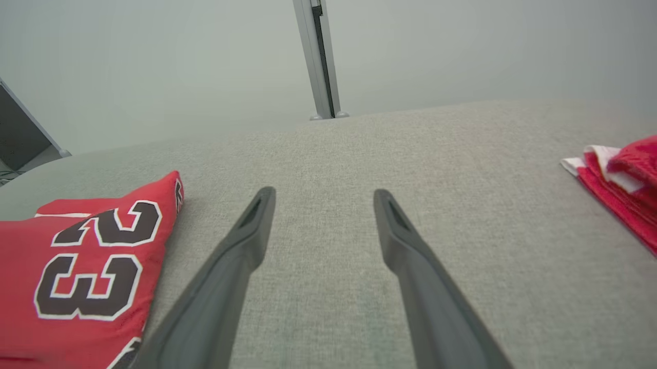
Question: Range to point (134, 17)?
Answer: Roughly 571 millimetres from the viewpoint.

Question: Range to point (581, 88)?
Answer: Roughly 548 millimetres from the viewpoint.

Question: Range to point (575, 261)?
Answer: Roughly 147 millimetres from the viewpoint.

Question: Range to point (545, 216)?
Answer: Roughly 175 millimetres from the viewpoint.

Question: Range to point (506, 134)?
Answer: Roughly 263 millimetres from the viewpoint.

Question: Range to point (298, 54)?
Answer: Roughly 588 millimetres from the viewpoint.

